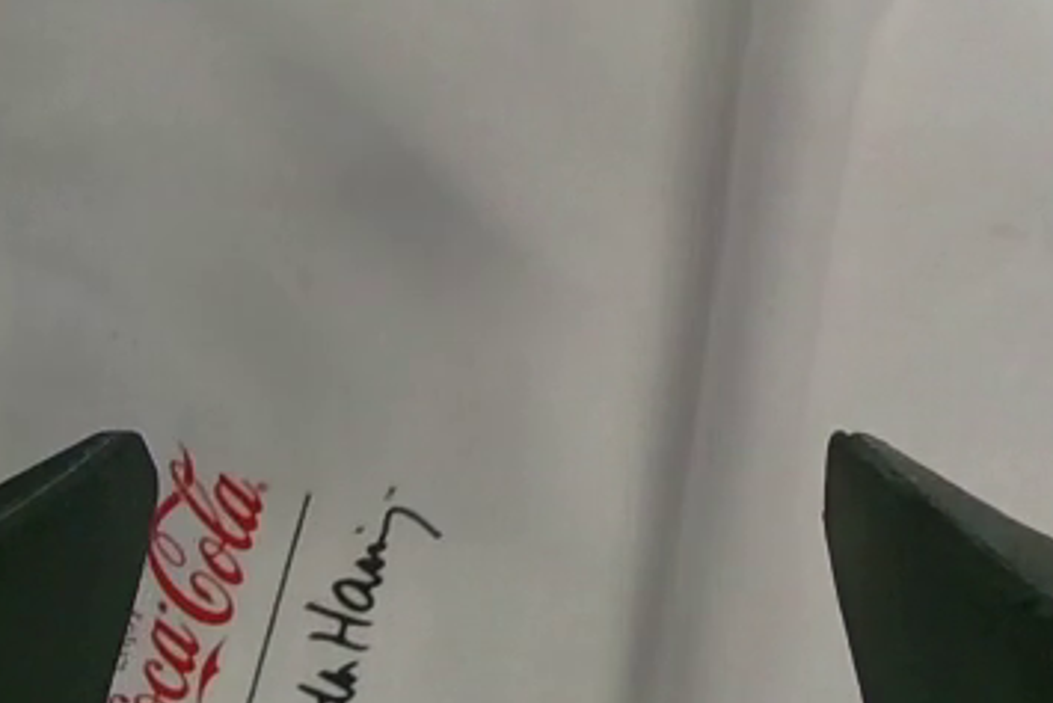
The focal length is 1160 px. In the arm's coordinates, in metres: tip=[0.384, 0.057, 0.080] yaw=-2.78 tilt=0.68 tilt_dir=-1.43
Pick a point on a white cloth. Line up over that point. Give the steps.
White cloth: at (538, 37)
Spot straight below the gripper: (428, 319)
Error right in the picture ~ 0.021 m
Error up in the picture ~ 0.055 m
Picture right, in the arm's axes = (cos(yaw), sin(yaw)) = (cos(-2.78), sin(-2.78)) = (-0.935, -0.354)
Picture up, in the arm's axes = (-sin(yaw), cos(yaw)) = (0.354, -0.935)
Move = error right * picture right + error up * picture up = 0.021 * (-0.935, -0.354) + 0.055 * (0.354, -0.935) = (0.000, -0.059) m
Target = tip + move = (0.384, 0.057) + (0.000, -0.059) = (0.384, -0.002) m
Distance to move = sqrt(0.000**2 + (-0.059)**2) = 0.059 m
Already lined up (within 0.02 m)? 0.059 >= 0.02, so no
